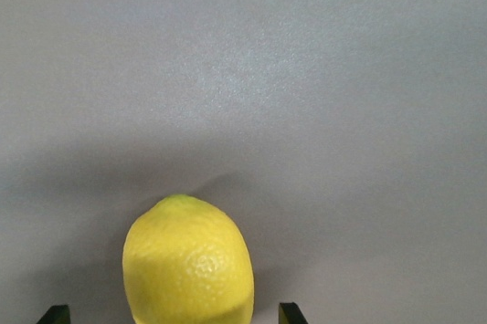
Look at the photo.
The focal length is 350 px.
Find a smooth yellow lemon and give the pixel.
x=189, y=277
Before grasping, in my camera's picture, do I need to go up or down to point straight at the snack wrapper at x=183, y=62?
snack wrapper not visible
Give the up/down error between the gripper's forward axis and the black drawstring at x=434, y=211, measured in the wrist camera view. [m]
can't see any black drawstring
